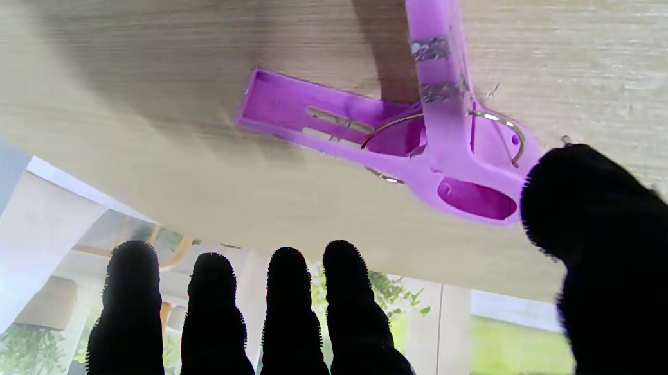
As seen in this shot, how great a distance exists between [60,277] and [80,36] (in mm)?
537

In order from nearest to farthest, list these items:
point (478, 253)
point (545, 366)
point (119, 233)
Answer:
point (478, 253) < point (545, 366) < point (119, 233)

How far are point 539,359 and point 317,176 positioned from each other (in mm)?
463

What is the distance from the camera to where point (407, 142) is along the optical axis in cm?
15.0

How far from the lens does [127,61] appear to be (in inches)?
6.55

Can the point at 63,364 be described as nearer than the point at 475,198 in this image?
No

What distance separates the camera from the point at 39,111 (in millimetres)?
239

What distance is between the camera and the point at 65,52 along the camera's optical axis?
168mm

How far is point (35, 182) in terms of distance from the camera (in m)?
0.496

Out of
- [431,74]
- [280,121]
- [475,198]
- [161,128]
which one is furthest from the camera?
[161,128]

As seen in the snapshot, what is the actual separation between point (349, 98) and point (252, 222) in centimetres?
29.3

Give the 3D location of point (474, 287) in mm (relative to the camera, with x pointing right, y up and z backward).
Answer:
(196, -142, -513)

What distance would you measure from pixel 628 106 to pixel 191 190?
329 mm

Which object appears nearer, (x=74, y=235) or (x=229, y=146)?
(x=229, y=146)

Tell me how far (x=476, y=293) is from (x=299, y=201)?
1.231 feet

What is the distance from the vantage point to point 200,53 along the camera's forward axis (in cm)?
15.2

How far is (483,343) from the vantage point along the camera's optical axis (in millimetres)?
524

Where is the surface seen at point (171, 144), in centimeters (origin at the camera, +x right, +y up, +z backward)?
(-12.0, 3.2, -24.8)

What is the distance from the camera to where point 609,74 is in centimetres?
12.7

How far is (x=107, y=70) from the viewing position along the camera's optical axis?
0.579 ft

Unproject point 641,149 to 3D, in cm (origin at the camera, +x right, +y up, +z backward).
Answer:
(13.1, 1.6, -16.1)

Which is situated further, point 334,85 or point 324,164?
point 324,164

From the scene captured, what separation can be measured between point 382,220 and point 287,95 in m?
0.186
